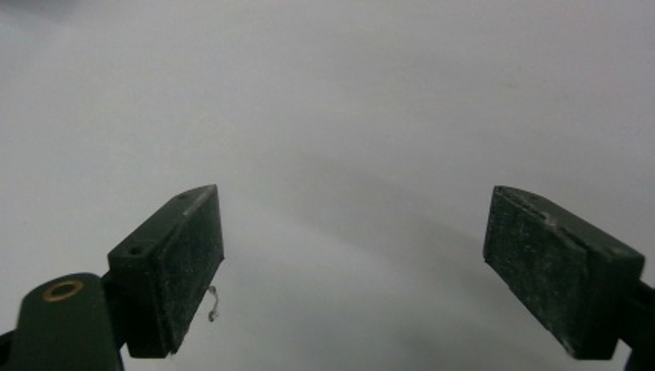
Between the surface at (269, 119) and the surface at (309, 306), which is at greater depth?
the surface at (269, 119)

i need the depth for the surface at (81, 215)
roughly 15.7 centimetres

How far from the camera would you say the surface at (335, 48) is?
roughly 15.2 centimetres

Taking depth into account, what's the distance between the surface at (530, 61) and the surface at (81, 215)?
roughly 20.8 centimetres

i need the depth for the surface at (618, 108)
roughly 12.1 centimetres

